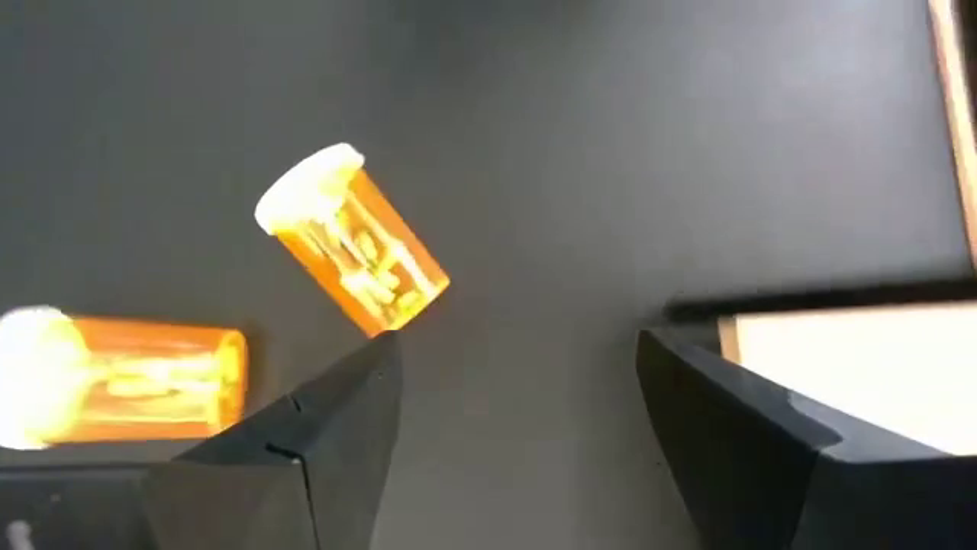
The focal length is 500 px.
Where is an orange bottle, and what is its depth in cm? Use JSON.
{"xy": [107, 379], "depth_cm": 16.8}
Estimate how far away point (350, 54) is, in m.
0.227
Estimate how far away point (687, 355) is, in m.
0.090
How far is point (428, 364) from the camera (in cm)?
21.7
